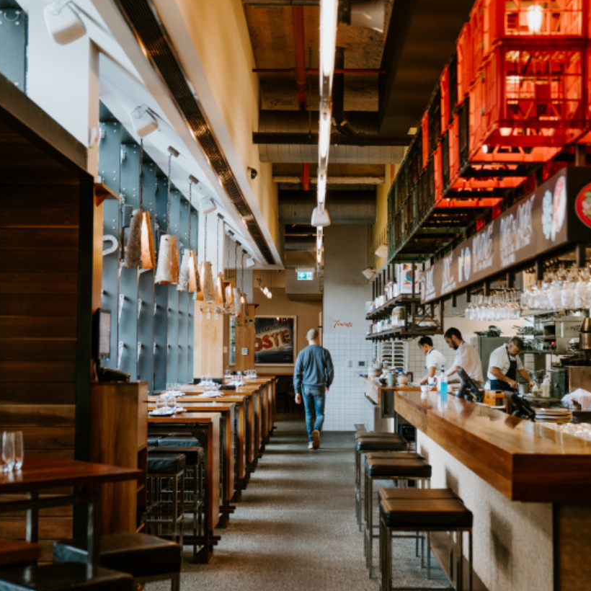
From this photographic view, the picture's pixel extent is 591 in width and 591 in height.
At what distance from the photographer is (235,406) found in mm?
7254

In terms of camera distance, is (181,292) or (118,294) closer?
(118,294)

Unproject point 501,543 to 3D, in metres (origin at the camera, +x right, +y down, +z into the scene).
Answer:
(1.07, 1.29, 3.83)

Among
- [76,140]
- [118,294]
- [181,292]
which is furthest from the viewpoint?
[181,292]

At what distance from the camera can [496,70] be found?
3.40 m

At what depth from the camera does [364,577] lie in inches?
191

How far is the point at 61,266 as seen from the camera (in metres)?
4.33

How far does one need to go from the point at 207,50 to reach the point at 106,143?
2.75 m

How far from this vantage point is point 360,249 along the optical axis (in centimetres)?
1506

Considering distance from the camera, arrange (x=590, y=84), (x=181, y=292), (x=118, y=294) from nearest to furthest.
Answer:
(x=590, y=84), (x=118, y=294), (x=181, y=292)

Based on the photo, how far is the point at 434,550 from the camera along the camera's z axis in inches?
195

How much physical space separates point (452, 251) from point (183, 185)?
16.0 feet

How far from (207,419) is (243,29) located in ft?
13.5

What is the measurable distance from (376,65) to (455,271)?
3777 mm

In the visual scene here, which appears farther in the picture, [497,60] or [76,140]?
[76,140]

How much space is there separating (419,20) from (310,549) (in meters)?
3.89

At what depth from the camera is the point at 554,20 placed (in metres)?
4.18

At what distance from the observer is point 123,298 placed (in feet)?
28.0

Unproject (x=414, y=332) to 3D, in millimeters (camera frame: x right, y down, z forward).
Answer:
(1438, 450, 8937)

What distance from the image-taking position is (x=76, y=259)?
14.2 ft

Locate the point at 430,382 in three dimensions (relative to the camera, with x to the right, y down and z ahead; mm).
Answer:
(1689, 1086, 9202)

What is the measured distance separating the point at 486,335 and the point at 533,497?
34.5ft

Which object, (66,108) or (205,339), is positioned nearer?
(66,108)
